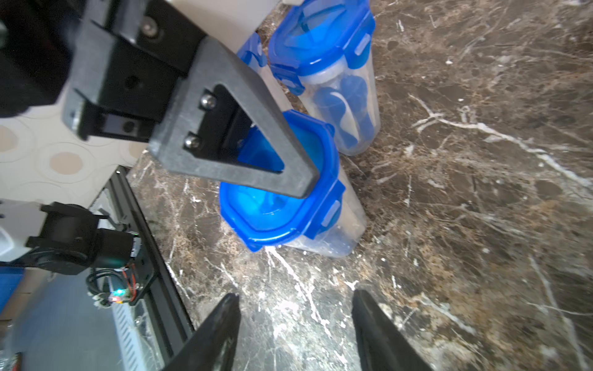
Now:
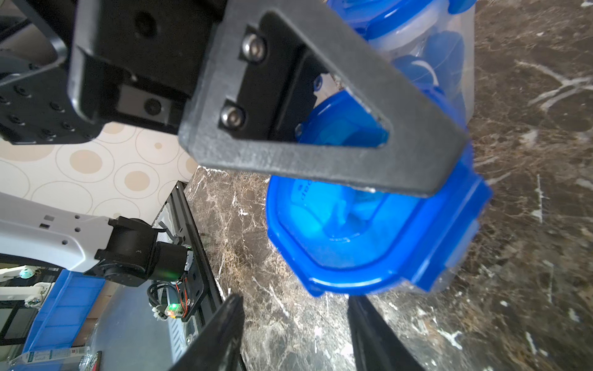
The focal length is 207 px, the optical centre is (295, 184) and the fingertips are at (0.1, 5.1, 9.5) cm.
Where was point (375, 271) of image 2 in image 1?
[285, 229]
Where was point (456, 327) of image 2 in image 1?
[355, 278]
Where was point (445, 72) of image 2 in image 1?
[354, 101]
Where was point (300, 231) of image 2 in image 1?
[244, 210]
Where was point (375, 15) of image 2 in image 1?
[304, 60]
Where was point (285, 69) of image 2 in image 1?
[229, 112]
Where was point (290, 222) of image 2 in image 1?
[237, 204]
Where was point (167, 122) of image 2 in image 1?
[137, 135]
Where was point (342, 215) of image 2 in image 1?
[271, 199]
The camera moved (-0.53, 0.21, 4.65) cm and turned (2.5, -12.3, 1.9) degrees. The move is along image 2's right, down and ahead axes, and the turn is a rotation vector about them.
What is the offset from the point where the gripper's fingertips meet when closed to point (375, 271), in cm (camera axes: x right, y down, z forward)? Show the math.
Match in image 1: (285, 229)
Lens distortion: small
With the camera's turn undone = (285, 229) rotated by (-2.5, 12.3, -1.9) degrees = (332, 239)
Shift in x = 332 - 375 = -43 px
Pixels from centre = 332 - 295 = 37 px
Depth = (focal length * move right - pixels from centre * move ahead) / shift = (207 * (-0.53) - 37 * 4.65) / (-43) = (-109.71 - 172.05) / (-43) = -281.76 / (-43) = 6.6 cm
Right of the camera ~ 2.5 cm
Down from the camera ~ 2.6 cm
Offset = (right, down, depth) - fingertips = (2.5, 2.6, 6.6) - (0.1, 5.1, 9.5) = (2.4, -2.5, -2.9) cm
Between the fingers? no
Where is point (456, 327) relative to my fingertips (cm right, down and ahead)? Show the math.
Match in image 1: (355, 278)
Lens distortion: small
With the camera's turn undone = (355, 278) rotated by (-2.5, 12.3, -1.9) degrees = (413, 296)
Shift in x = 413 - 456 = -43 px
Pixels from centre = 413 - 295 = 118 px
Depth = (focal length * move right - pixels from centre * move ahead) / shift = (207 * (-0.53) - 118 * 4.65) / (-43) = (-109.71 - 548.7) / (-43) = -658.41 / (-43) = 15.3 cm
Right of the camera ~ 11.9 cm
Down from the camera ~ 9.9 cm
Offset = (right, down, depth) - fingertips = (11.9, 9.9, 15.3) - (0.1, 5.1, 9.5) = (11.8, 4.8, 5.8) cm
Between the fingers? no
